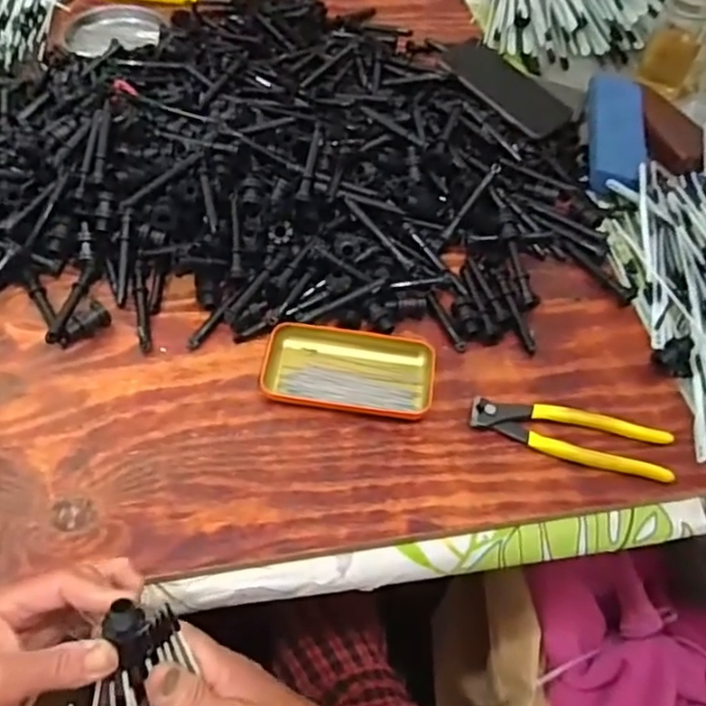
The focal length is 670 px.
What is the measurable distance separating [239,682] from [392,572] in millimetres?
159

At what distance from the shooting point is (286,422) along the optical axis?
0.557 meters

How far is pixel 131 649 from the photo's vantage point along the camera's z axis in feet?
1.233

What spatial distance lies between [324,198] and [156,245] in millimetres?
167

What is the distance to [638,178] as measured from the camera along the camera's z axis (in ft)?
2.397

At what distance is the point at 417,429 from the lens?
0.563 meters

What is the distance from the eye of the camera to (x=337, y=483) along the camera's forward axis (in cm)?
52.7

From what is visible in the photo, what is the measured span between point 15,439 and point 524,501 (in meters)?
0.412

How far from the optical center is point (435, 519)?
1.707 feet

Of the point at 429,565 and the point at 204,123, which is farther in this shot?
the point at 204,123

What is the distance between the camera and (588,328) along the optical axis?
63.8 centimetres

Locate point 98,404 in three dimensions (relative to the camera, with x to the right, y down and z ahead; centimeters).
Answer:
(-21.4, 4.3, 55.9)

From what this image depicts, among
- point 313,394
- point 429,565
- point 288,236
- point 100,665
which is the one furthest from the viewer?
point 288,236

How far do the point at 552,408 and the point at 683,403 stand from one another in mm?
133

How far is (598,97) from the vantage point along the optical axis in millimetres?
788

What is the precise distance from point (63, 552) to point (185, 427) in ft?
0.423

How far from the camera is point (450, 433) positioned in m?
0.563

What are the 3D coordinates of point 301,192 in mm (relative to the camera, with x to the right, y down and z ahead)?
(-50, -154, 641)

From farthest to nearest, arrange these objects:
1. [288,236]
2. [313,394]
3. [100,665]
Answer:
[288,236] > [313,394] > [100,665]

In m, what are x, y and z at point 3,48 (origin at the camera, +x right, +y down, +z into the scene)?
(-0.439, -0.383, 0.836)

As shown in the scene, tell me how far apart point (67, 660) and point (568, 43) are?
958 millimetres

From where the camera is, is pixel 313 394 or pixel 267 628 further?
pixel 267 628

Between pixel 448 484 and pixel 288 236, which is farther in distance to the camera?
pixel 288 236
